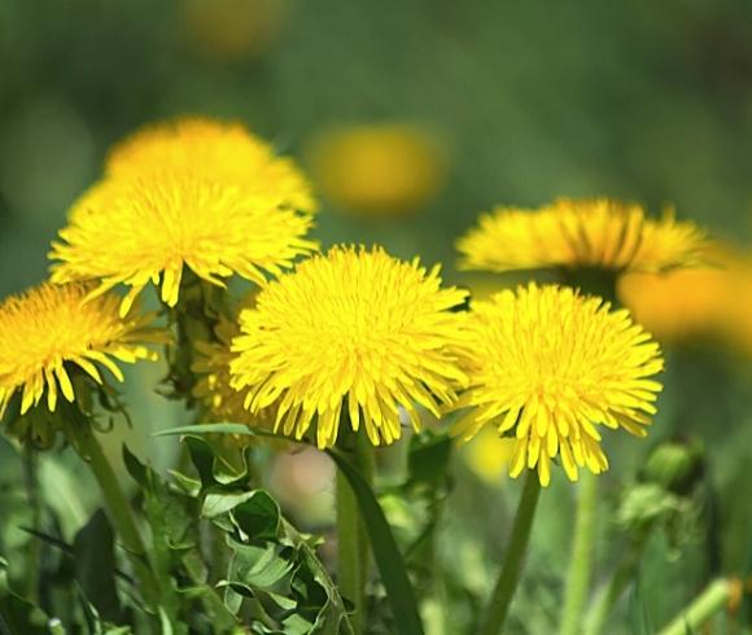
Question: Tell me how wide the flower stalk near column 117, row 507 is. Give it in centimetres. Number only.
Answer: 0.4

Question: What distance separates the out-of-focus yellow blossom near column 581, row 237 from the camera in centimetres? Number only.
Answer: 38.5

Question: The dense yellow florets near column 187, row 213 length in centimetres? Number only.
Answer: 4.1

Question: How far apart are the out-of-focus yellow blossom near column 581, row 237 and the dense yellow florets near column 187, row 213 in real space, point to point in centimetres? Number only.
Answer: 7.4

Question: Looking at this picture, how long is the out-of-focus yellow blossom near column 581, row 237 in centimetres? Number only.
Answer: 4.2

